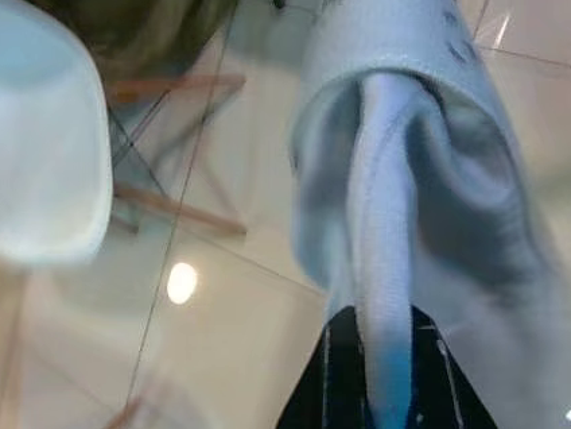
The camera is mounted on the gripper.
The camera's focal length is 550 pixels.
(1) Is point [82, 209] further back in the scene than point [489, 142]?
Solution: yep
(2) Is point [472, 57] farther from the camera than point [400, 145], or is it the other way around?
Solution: point [472, 57]
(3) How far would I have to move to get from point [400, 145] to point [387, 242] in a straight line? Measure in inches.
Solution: 0.9 in
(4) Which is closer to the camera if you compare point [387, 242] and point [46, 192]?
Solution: point [387, 242]
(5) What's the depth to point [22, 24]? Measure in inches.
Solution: 34.2 in
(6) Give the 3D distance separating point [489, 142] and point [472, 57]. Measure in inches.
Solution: 0.7 in
